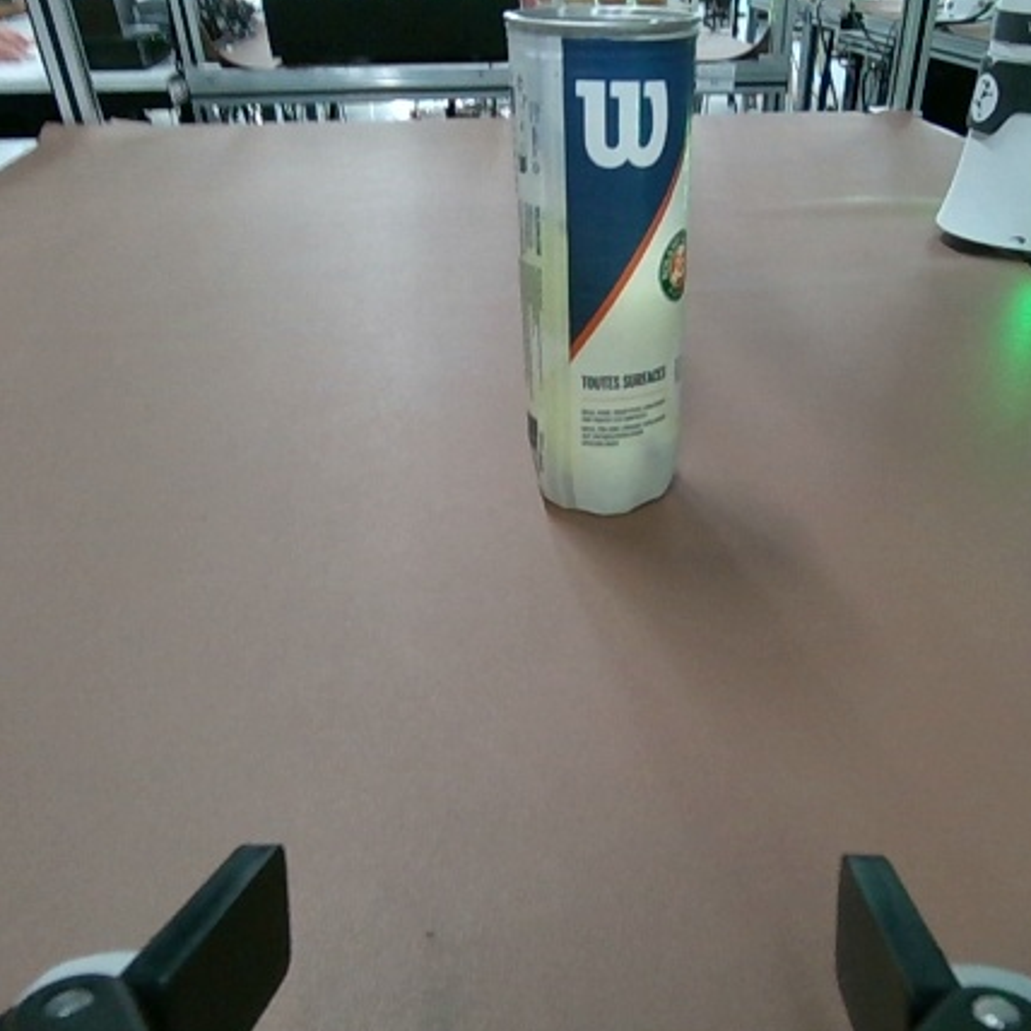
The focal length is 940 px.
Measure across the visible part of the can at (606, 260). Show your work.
Actual size ≈ 6.9 cm
Opposite edges: (521, 260), (685, 260)
Size in pixels = 685 − 521 = 164 px
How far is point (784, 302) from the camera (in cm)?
70.3
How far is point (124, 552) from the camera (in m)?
0.424
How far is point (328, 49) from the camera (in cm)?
177.8
